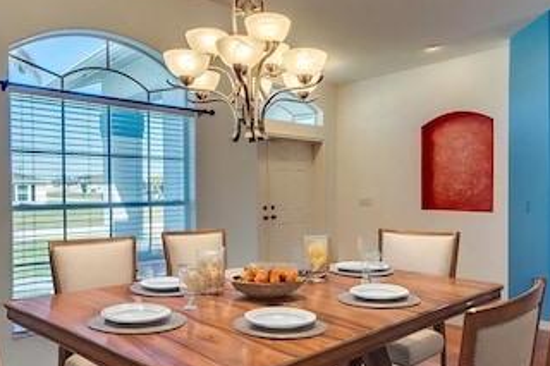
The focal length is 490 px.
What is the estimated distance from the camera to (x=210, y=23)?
4.21 metres

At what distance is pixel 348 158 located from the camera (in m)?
6.69

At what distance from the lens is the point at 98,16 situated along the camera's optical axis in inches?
139

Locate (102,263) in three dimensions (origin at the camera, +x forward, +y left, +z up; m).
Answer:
(2.62, 0.91, -0.44)

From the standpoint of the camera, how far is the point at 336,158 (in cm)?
674

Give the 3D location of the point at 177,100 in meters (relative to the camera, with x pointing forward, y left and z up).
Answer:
(4.06, 0.78, 0.66)

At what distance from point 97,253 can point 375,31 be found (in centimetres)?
332

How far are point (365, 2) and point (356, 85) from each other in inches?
105

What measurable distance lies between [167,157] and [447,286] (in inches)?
101

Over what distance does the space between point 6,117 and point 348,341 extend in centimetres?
266

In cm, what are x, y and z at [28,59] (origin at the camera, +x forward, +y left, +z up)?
(331, 160, 80)

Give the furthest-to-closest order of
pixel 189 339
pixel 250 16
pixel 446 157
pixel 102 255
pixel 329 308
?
pixel 446 157, pixel 102 255, pixel 250 16, pixel 329 308, pixel 189 339

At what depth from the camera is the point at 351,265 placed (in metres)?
2.64

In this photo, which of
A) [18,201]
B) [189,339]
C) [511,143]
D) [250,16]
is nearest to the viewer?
[189,339]

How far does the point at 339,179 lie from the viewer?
6747 mm

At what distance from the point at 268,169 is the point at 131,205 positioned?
247 centimetres

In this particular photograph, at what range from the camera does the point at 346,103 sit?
6739 millimetres

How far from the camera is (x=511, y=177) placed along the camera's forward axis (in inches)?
187

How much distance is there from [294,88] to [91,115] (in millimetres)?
1802

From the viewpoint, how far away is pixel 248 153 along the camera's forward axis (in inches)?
174

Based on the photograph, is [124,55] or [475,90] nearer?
[124,55]

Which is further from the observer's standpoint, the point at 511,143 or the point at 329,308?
the point at 511,143

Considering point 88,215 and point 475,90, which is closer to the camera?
point 88,215
